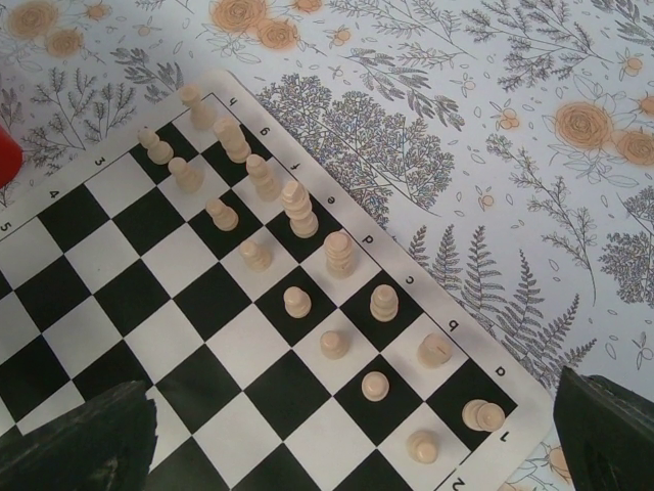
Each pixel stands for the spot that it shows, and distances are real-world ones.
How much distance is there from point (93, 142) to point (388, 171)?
0.709ft

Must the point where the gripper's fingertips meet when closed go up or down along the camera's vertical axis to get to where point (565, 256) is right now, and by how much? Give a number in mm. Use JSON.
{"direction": "up", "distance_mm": 28}

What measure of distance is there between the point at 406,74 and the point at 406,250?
5.51 inches

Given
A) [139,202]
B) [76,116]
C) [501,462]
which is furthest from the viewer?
[76,116]

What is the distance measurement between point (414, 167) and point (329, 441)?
182 mm

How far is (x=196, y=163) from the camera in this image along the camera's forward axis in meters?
0.315

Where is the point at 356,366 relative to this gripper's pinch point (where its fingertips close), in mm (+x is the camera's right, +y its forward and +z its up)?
(9, 163, -37)

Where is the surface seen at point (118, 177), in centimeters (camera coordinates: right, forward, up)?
(-14.6, 31.7, 4.8)

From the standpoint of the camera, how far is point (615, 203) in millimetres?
278

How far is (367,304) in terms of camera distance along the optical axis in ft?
0.883

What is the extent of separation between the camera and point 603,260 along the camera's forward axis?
0.266 meters

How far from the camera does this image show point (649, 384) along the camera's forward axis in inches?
9.41

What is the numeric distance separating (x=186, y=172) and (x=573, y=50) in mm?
298

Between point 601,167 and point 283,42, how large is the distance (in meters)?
0.253

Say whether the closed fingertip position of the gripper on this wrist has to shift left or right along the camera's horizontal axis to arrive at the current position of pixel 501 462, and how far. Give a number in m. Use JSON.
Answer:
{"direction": "right", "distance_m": 0.088}

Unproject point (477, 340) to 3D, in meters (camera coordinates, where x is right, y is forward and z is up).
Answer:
(0.090, 0.256, -0.056)

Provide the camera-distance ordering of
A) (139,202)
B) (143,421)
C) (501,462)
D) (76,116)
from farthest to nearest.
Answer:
(76,116)
(139,202)
(501,462)
(143,421)

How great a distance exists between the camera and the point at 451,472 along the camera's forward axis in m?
0.234

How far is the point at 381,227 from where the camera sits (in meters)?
0.287

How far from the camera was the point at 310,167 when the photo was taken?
305mm

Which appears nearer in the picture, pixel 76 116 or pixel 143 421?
pixel 143 421

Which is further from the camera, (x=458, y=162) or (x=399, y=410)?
(x=458, y=162)

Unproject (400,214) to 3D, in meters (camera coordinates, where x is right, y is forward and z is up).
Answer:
(0.049, 0.289, 0.021)

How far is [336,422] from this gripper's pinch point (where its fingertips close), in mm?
167

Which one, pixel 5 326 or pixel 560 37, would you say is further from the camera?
pixel 560 37

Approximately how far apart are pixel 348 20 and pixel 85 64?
0.691 ft

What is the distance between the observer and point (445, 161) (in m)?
0.299
